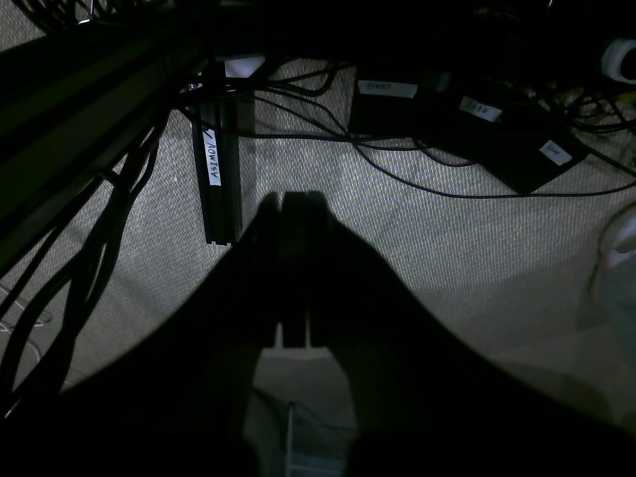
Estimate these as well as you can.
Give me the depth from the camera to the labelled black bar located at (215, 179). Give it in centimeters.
About 69.4 cm.

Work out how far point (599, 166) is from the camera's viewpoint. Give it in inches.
About 26.4 in.

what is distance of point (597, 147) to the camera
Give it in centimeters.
About 64.9 cm.

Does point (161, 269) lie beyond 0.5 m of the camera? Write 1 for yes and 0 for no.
1

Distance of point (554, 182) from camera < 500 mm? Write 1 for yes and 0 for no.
0

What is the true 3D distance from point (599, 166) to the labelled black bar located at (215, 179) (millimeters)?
About 726 mm.

